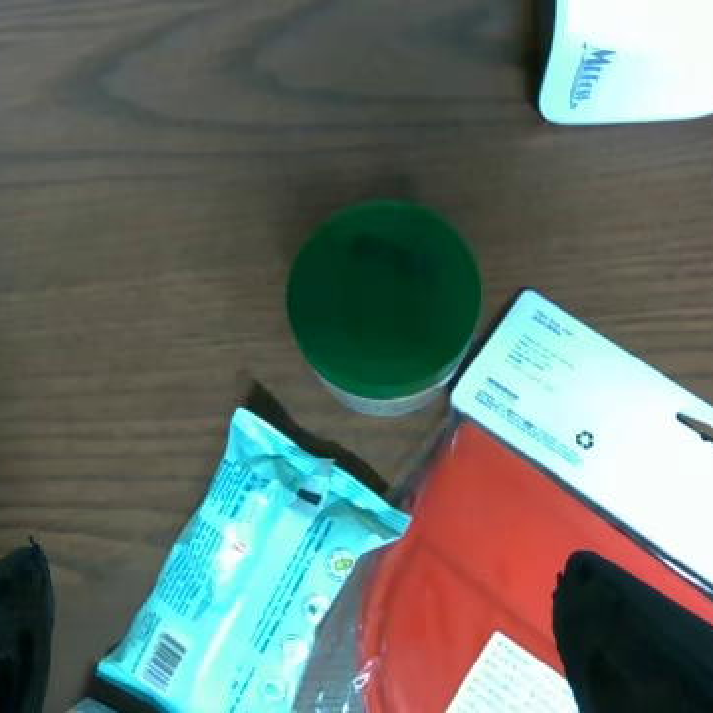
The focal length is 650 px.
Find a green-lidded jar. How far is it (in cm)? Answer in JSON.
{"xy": [383, 300], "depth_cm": 21.3}
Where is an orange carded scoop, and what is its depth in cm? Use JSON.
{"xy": [658, 486], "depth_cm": 25.9}
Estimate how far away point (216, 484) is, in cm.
26.4
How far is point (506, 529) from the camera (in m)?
0.26
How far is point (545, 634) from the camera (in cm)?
24.5
